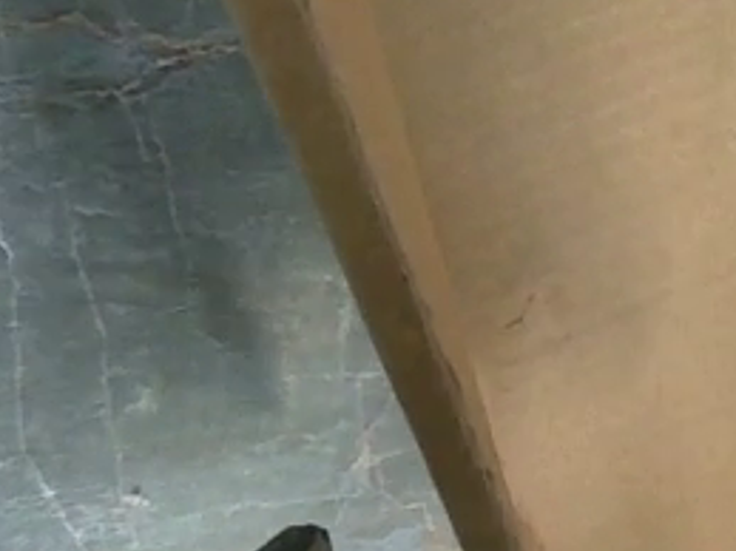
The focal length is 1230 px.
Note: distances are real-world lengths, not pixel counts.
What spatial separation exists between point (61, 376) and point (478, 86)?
0.061 meters

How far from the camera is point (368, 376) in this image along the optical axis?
164 millimetres

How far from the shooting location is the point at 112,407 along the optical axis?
159mm

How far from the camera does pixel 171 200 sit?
148 millimetres

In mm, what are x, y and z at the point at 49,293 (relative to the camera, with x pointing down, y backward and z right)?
(3, -150, -36)

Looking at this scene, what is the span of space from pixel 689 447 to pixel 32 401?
0.305 ft

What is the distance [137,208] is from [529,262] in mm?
49

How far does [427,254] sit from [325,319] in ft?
0.051

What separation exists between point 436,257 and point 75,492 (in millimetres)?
56

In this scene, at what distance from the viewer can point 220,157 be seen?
147mm

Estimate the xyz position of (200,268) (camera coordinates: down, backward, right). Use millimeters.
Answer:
(0, -153, -19)

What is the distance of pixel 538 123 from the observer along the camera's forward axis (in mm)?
152

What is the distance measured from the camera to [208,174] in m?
0.148

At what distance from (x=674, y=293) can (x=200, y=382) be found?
0.213 feet

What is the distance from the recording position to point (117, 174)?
146 mm

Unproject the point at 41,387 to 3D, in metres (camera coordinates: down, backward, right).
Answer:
(0.014, -0.156, -0.039)

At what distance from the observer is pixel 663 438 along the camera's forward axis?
17.9 centimetres

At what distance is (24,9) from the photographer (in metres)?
0.136
